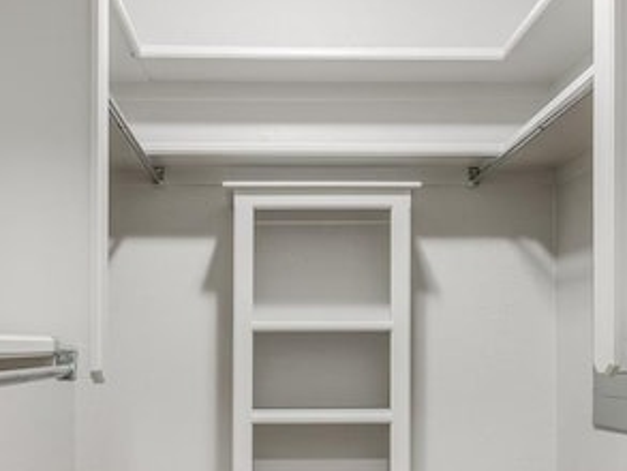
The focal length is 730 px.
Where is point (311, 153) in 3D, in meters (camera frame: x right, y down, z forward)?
(-0.01, -0.24, 2.29)

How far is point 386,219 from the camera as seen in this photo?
8.11ft

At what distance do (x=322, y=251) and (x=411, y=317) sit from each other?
0.39 meters

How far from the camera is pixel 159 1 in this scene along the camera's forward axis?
261cm

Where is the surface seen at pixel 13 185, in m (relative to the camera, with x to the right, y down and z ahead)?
(-0.54, -0.09, 1.31)

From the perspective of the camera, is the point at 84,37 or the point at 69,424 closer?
the point at 84,37

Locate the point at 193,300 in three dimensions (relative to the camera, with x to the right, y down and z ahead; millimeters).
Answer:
(-414, 231, 2495)

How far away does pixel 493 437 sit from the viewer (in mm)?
2494

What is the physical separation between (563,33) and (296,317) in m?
1.15

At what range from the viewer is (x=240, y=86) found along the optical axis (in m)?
2.53

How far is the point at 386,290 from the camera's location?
2517mm

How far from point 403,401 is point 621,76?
1.21 m

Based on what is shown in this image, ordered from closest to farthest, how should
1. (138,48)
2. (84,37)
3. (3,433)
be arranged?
1. (84,37)
2. (3,433)
3. (138,48)

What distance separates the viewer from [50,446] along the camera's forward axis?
214cm

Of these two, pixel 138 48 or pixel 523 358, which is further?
pixel 523 358

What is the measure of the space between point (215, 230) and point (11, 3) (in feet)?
4.14

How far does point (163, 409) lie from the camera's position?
2.44 metres

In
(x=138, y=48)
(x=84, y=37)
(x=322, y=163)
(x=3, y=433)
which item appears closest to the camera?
(x=84, y=37)

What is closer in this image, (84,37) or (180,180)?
(84,37)

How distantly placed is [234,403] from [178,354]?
0.36 metres

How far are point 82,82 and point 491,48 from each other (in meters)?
1.65

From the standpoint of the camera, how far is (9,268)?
51.0 inches

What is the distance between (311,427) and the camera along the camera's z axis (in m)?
2.43
